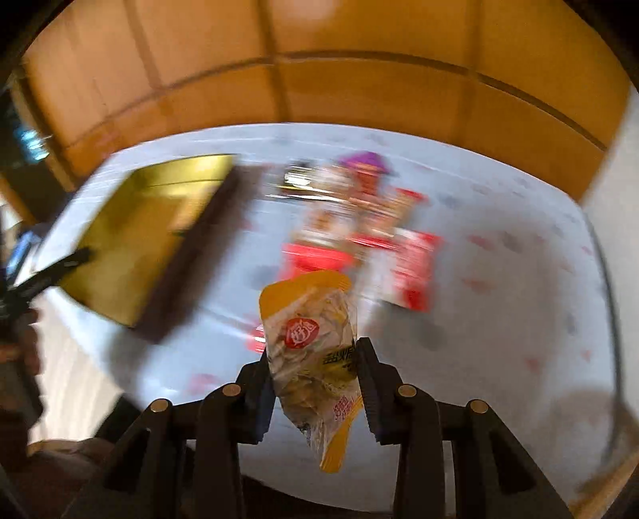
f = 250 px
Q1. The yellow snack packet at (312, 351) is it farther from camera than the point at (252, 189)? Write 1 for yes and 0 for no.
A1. 0

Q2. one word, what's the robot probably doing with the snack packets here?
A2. sorting

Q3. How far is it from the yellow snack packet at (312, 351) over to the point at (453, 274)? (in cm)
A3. 20.2

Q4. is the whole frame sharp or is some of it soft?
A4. The packet by the gripper is fairly sharp, but the table and items behind it are blurry.

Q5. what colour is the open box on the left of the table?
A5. shiny gold

